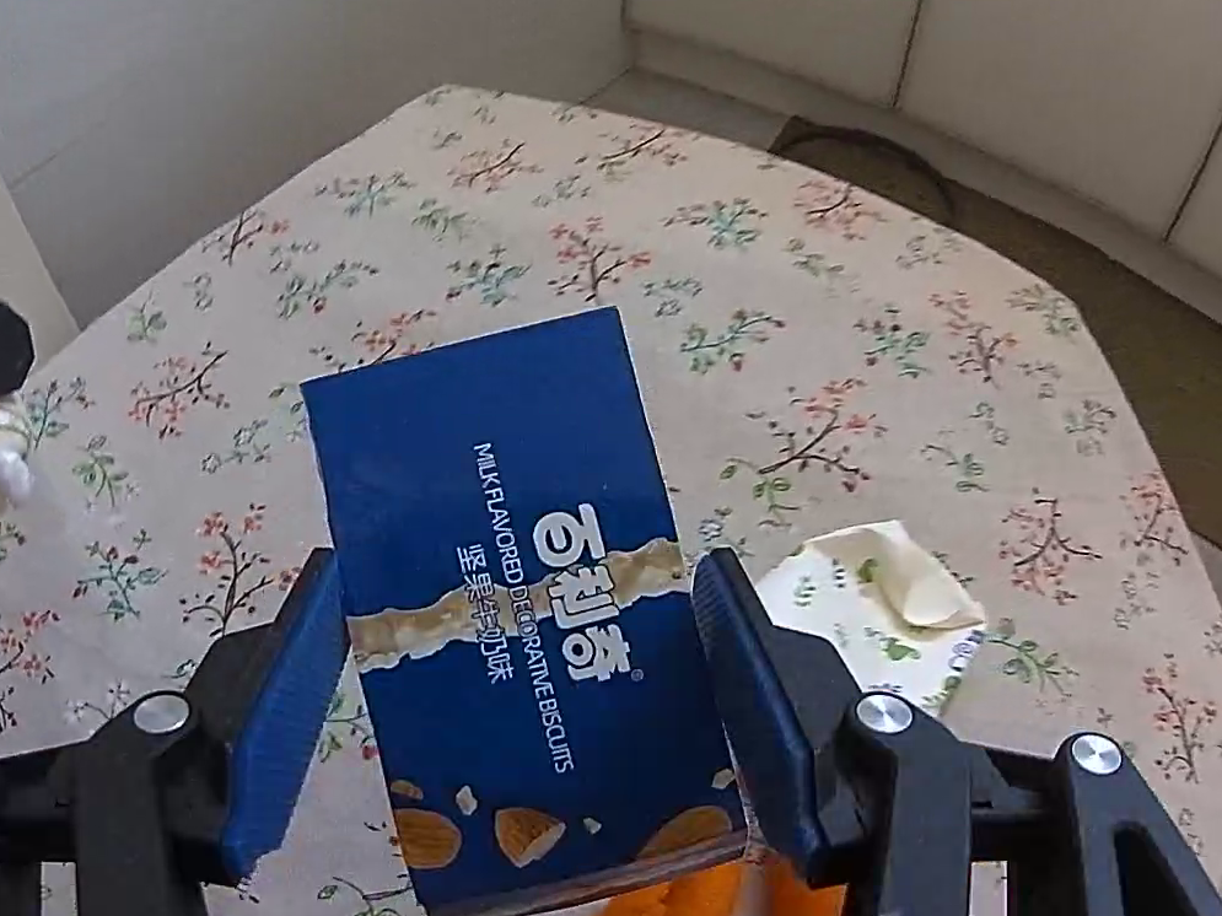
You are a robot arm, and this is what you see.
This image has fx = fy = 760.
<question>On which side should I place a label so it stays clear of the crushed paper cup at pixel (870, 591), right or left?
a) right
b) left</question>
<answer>b) left</answer>
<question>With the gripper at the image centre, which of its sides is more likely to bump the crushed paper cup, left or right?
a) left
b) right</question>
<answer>b) right</answer>
